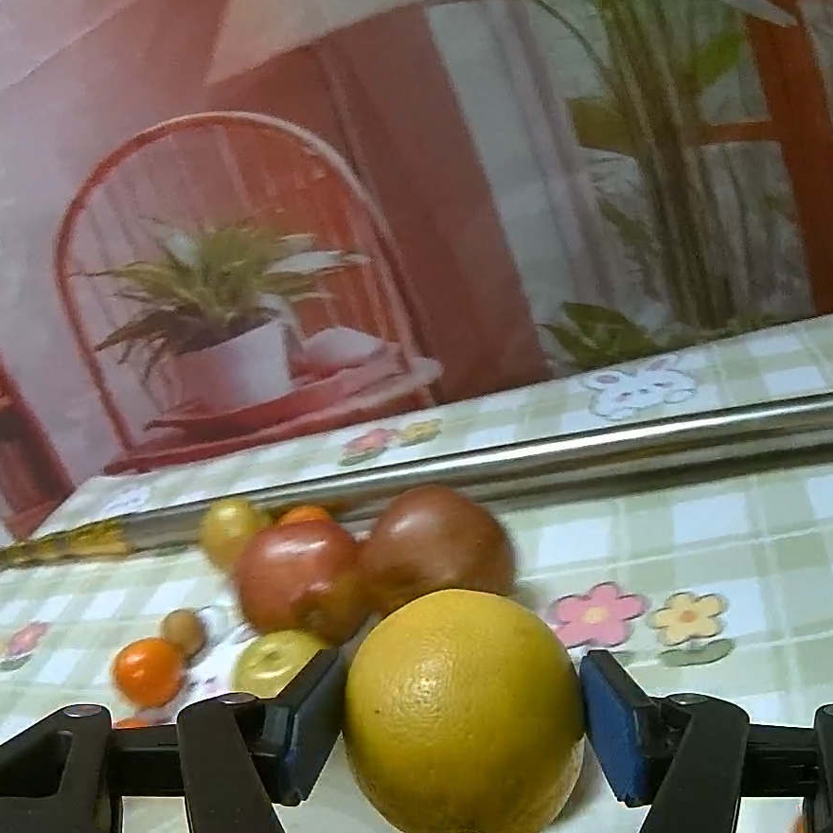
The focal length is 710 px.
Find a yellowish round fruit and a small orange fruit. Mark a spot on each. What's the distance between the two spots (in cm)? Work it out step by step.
Yellowish round fruit: at (461, 700), depth ~ 12.3 cm
Small orange fruit: at (151, 665), depth ~ 32.6 cm
Difference across the image ~ 16.3 cm
Depth difference = 32.6 - 12.3 = 20.3 cm
Straight-line distance = sqrt(difference across the image**2 + depth difference**2) = sqrt(16.3**2 + 20.3**2) = 26.0 cm
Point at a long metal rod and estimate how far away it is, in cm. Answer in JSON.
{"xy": [593, 460], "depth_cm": 35.8}
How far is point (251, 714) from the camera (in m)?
0.106
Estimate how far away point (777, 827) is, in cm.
17.4
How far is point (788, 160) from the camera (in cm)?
56.3
